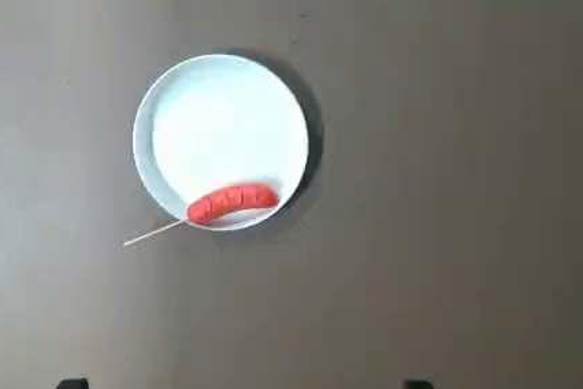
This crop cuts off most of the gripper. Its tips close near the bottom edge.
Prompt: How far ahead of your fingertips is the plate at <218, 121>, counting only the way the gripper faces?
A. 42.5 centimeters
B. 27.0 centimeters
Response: A. 42.5 centimeters

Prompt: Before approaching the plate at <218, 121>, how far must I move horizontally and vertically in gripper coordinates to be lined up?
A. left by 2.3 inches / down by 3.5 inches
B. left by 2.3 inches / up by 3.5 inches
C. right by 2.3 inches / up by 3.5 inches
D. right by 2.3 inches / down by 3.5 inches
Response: B. left by 2.3 inches / up by 3.5 inches

